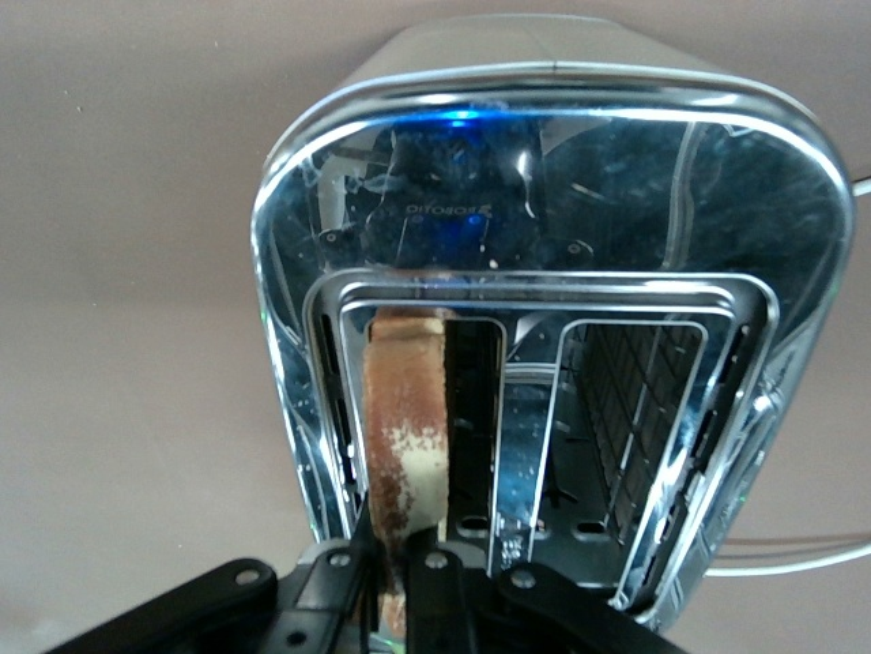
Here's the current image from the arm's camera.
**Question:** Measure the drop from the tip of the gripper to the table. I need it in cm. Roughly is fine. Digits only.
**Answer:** 19

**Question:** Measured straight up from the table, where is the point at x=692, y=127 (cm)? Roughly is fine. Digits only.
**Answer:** 18

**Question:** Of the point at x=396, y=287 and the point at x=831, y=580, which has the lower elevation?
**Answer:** point at x=831, y=580

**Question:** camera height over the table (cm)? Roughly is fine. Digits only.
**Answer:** 29

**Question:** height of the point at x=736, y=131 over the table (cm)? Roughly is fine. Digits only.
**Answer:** 18

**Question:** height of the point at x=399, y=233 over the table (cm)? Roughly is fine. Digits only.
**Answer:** 18

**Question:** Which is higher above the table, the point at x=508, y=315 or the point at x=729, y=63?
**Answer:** point at x=508, y=315

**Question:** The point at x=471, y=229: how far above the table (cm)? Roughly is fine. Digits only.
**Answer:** 18

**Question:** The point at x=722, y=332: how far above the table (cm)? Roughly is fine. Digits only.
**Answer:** 18

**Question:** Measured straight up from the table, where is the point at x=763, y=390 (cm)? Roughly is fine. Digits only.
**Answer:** 18

